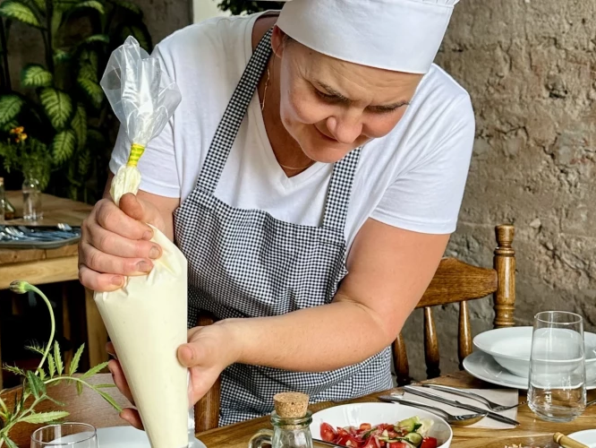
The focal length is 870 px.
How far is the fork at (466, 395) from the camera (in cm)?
148.8
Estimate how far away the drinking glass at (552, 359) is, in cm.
137.4
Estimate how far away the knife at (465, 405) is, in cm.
145.5
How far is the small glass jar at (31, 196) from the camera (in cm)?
365.6
